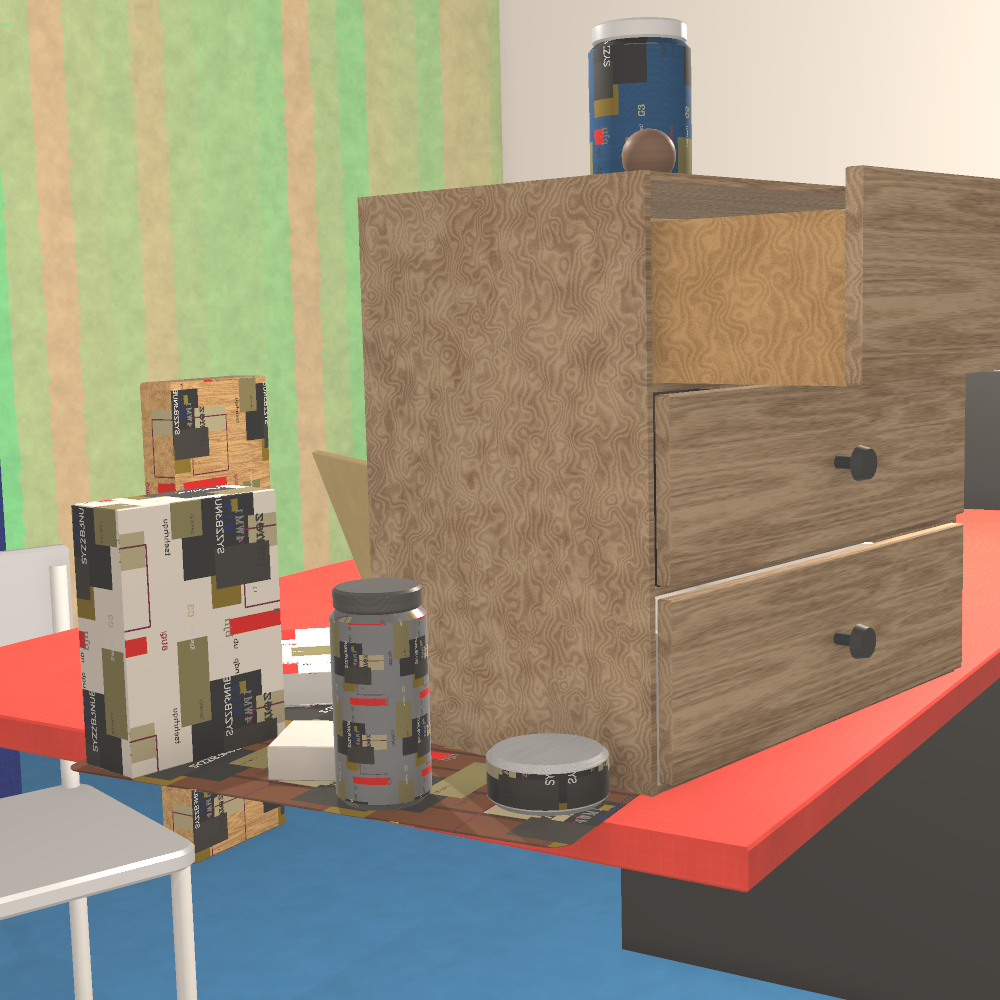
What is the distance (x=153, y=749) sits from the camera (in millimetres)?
1142

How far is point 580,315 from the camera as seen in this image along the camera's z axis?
1056 mm

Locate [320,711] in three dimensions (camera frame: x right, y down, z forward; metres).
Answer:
(-0.153, 0.181, 1.308)

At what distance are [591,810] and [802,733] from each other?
0.24m

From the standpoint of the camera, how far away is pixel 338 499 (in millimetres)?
1683

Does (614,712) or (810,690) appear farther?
(810,690)

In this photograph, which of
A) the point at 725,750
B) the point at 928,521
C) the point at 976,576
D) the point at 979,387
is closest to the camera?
the point at 725,750

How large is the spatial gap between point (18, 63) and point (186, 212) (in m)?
0.65

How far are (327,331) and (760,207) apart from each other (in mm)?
3866

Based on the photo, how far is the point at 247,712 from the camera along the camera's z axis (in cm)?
120.6

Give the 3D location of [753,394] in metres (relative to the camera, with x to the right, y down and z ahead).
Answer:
(0.182, -0.076, 1.099)

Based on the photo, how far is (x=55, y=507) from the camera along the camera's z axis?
4574 millimetres

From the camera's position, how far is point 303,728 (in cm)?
116.0

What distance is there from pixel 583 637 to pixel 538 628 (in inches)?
1.66

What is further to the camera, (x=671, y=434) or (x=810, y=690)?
(x=810, y=690)

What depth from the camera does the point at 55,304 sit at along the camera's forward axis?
178.03 inches

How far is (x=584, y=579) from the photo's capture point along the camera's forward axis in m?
1.08
